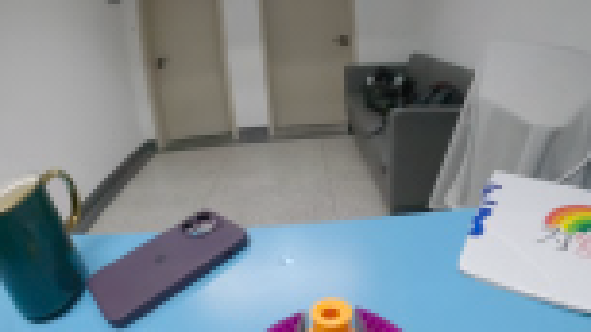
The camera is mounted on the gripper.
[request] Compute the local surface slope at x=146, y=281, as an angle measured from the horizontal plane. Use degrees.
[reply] around 1 degree
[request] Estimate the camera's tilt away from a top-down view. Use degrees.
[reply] around 66 degrees
